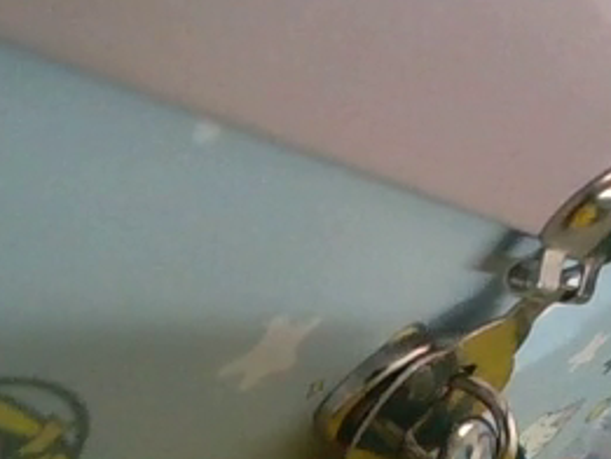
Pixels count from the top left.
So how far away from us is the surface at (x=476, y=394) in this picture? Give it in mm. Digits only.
79

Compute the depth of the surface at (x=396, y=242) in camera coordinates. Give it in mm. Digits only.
67

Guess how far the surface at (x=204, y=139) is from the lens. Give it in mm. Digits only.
51

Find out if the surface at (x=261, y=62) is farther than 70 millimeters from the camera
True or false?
false

